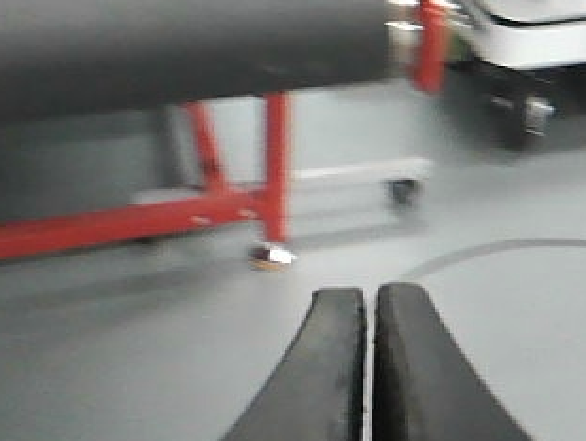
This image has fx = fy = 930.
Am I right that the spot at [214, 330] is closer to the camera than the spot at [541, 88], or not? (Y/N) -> Y
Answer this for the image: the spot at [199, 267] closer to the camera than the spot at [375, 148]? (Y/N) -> Y
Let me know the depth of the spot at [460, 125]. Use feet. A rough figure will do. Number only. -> 7
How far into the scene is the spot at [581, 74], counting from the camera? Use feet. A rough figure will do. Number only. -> 7
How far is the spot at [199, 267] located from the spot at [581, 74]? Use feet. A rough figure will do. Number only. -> 3
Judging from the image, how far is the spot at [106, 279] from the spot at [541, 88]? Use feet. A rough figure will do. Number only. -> 3
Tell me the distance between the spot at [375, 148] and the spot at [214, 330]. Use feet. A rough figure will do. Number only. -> 2
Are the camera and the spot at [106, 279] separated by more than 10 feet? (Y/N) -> N
